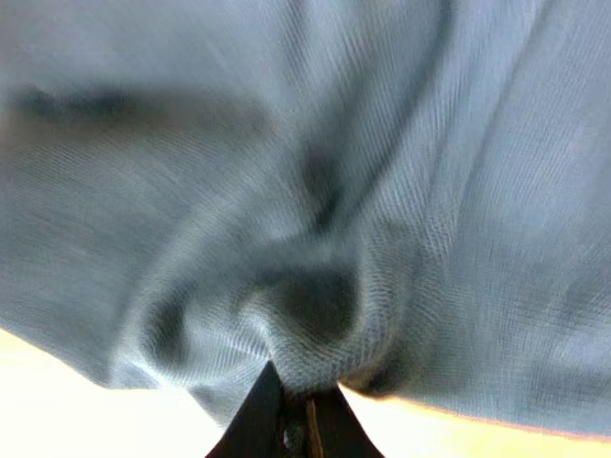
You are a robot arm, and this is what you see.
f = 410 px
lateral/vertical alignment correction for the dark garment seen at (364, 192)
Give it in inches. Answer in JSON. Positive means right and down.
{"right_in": 0.9, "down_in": -1.1}

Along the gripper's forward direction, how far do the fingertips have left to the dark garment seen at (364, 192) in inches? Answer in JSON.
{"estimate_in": 2.0}

